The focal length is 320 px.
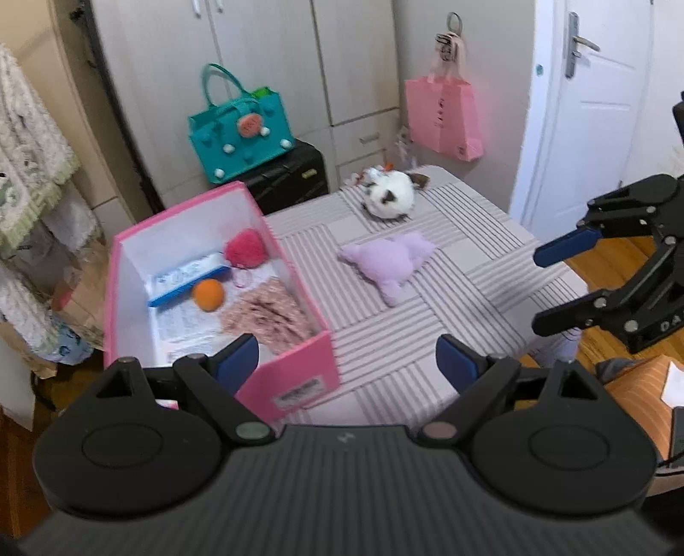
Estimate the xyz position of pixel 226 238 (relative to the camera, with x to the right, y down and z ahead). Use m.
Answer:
(-0.178, -0.039, 0.460)

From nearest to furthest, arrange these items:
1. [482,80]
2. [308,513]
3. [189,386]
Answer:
[308,513] < [189,386] < [482,80]

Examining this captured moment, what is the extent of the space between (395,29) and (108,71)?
110.1 centimetres

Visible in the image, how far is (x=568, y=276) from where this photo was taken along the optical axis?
38.1 cm

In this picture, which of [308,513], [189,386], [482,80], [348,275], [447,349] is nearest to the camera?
[308,513]

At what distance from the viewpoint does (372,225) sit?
50.0 cm

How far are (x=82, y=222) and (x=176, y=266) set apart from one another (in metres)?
0.85

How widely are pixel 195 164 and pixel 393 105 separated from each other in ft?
2.82

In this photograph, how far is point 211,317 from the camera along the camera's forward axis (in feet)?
1.28

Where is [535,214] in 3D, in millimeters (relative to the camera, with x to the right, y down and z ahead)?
(721, -185, 1041)

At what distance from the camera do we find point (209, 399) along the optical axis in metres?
0.07

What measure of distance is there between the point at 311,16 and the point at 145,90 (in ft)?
2.00

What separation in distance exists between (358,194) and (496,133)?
628 mm

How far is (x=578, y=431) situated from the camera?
0.05 meters

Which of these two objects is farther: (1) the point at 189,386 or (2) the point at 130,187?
(2) the point at 130,187

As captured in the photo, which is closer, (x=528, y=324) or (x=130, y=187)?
(x=528, y=324)

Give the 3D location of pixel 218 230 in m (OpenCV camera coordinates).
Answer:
(-0.187, -0.048, 0.446)

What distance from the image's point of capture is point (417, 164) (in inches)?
52.25

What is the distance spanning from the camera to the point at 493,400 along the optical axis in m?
0.07

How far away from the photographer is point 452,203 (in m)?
0.52

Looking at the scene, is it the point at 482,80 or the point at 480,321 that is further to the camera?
the point at 482,80

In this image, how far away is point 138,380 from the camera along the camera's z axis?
0.07 metres

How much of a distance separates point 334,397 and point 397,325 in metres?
0.11
